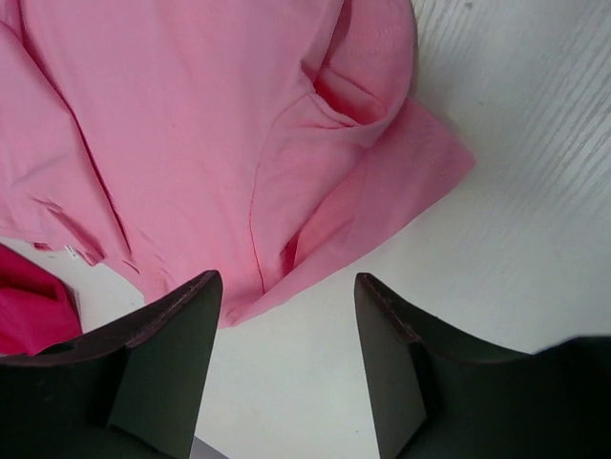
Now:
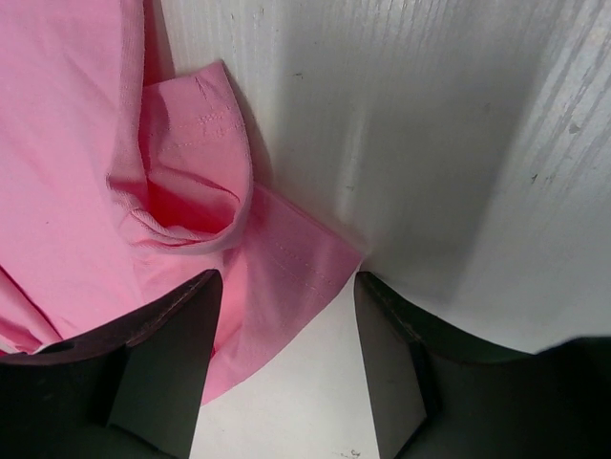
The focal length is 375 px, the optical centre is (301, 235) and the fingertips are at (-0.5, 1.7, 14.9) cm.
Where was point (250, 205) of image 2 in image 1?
[400, 106]
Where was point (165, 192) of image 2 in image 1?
[328, 89]
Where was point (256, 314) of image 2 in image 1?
[370, 207]
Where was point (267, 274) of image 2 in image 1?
[389, 174]
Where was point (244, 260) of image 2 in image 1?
[367, 164]
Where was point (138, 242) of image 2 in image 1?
[299, 125]
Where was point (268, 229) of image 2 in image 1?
[401, 135]
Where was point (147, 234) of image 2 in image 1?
[313, 115]
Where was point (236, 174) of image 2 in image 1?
[389, 83]
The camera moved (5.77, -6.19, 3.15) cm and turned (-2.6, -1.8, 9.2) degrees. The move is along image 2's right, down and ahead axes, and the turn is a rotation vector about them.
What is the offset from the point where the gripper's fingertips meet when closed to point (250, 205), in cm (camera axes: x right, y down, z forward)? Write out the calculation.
In image 1: (400, 106)
Lens distortion: small
With the camera's turn undone = (400, 106) rotated by (2.6, 1.8, -9.2) degrees = (391, 70)
Disparity in x = 391 - 250 = 141 px
Pixels from centre = 391 - 301 = 90 px
Depth = (focal length × move right - pixels from centre × move ahead) / disparity = (375 × 5.77 - 90 × 3.15) / 141 = (2163.75 - 283.5) / 141 = 1880.25 / 141 = 13.3 cm
Right of the camera = (x - centre x) × depth / focal length = (250 - 301) × 13.3 / 375 = -1.8 cm
Down from the camera = (y - centre y) × depth / focal length = (205 - 235) × 13.3 / 375 = -1.1 cm
Offset = (right, down, depth) - fingertips = (-1.8, -1.1, 13.3) - (-0.5, 1.7, 14.9) = (-1.3, -2.8, -1.6) cm
Would the fingertips close on that exact spot? no
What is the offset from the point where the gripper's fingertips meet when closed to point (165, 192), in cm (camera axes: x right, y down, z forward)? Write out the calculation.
In image 1: (328, 89)
Lens distortion: small
With the camera's turn undone = (328, 89) rotated by (2.6, 1.8, -9.2) degrees = (315, 65)
Disparity in x = 315 - 165 = 150 px
Pixels from centre = 315 - 301 = 14 px
Depth = (focal length × move right - pixels from centre × move ahead) / disparity = (375 × 5.77 - 14 × 3.15) / 150 = (2163.75 - 44.1) / 150 = 2119.65 / 150 = 14.1 cm
Right of the camera = (x - centre x) × depth / focal length = (165 - 301) × 14.1 / 375 = -5.1 cm
Down from the camera = (y - centre y) × depth / focal length = (192 - 235) × 14.1 / 375 = -1.6 cm
Offset = (right, down, depth) - fingertips = (-5.1, -1.6, 14.1) - (-0.5, 1.7, 14.9) = (-4.6, -3.3, -0.8) cm
Would the fingertips close on that exact spot? no
